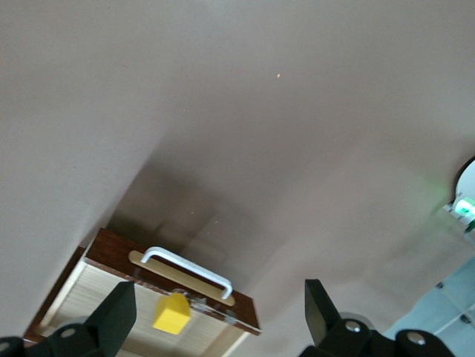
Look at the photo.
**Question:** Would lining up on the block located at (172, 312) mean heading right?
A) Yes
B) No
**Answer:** B)

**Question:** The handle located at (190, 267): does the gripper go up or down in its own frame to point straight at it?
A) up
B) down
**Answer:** B)

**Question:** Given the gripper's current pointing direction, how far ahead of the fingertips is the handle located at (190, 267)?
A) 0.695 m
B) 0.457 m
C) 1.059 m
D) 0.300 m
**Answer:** D)

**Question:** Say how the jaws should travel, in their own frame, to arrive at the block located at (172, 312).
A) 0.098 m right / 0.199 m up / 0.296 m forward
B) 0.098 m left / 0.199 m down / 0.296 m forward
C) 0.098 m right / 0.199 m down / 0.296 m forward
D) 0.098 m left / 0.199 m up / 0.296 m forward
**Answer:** B)

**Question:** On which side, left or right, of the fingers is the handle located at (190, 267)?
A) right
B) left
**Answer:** B)

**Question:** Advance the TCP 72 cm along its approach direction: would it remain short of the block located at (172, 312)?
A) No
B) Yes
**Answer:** A)

